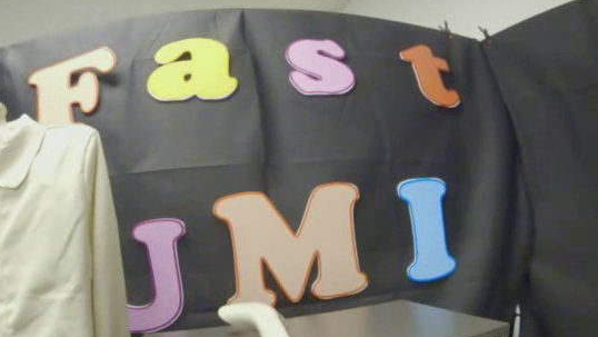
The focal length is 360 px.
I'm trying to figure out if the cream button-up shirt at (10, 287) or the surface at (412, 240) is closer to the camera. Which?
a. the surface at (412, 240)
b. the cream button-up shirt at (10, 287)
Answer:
b
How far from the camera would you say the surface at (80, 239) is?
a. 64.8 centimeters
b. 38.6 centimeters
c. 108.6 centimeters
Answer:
b
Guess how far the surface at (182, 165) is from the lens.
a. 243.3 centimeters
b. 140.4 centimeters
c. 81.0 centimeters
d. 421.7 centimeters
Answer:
c
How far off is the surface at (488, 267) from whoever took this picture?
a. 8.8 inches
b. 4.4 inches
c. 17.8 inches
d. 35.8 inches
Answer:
d
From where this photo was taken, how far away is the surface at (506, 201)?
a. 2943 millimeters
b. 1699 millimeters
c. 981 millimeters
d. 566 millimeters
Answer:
c
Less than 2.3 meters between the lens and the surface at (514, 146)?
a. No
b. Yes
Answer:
b
